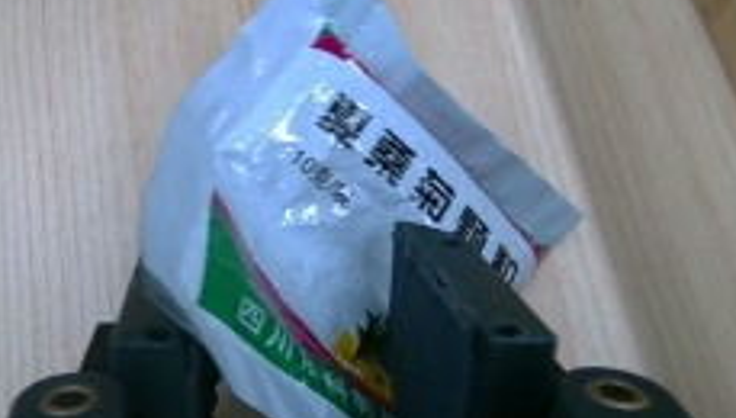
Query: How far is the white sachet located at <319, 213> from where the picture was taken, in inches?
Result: About 3.3 in
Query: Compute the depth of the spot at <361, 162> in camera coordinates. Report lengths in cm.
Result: About 8.8 cm
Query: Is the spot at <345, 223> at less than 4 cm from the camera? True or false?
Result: False
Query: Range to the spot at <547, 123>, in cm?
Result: About 14.6 cm
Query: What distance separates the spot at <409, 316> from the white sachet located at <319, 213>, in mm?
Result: About 16 mm
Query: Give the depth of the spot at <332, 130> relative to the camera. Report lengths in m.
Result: About 0.086 m
